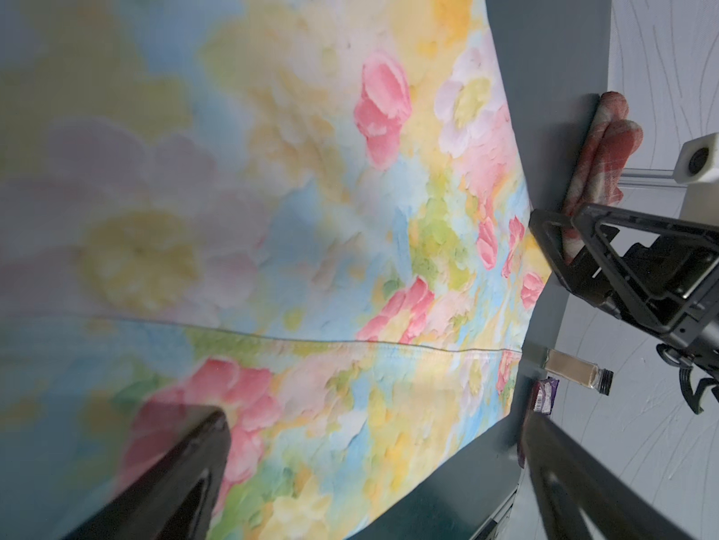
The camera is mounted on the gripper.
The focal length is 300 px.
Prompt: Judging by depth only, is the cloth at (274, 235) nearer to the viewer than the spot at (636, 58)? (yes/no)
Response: Yes

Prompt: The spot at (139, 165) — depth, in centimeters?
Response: It's 7.0 centimeters away.

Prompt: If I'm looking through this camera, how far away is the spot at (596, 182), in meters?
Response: 0.390 meters or so.

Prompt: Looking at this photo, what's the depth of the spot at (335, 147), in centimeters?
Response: Depth: 10.5 centimeters.

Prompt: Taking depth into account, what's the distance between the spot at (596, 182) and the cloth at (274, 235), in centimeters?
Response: Roughly 46.9 centimeters.

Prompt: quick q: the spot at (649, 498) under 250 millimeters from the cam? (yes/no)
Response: No

